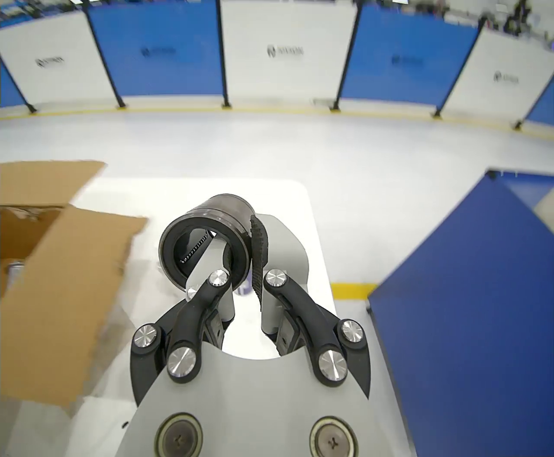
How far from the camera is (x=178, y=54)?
2281 millimetres

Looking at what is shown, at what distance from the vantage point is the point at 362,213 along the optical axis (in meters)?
1.455

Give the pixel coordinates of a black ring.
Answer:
[216, 212]

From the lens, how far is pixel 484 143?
219.1 centimetres

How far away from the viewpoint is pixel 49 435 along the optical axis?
0.256 metres

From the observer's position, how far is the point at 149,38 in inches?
85.21

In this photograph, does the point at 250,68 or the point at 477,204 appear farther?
the point at 250,68

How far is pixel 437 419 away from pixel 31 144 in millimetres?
3558

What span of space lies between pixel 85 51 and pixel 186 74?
1082mm

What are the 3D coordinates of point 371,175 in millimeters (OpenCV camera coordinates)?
(940, -443, 1761)

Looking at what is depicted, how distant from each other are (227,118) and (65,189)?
2438 mm

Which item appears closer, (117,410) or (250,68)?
(117,410)

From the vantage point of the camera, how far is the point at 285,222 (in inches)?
19.70

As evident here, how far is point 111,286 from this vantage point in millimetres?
254

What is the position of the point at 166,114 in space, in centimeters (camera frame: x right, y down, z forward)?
(-113.6, -136.2, 253.1)

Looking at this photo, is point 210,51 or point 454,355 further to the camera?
point 210,51

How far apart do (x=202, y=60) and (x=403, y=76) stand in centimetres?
238.3

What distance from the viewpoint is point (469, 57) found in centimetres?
212.6
